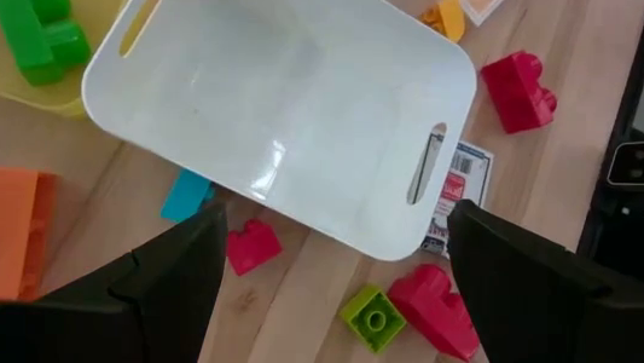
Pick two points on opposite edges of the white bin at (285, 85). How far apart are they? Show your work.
Physical span ≈ 19.8 cm
Opposite edges: (129, 1), (452, 154)
Apparent span = √((452 - 129)² + (154 - 1)²) = 357 px
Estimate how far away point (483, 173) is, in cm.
31.1
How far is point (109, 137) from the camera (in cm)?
25.8
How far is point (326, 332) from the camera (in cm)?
28.0
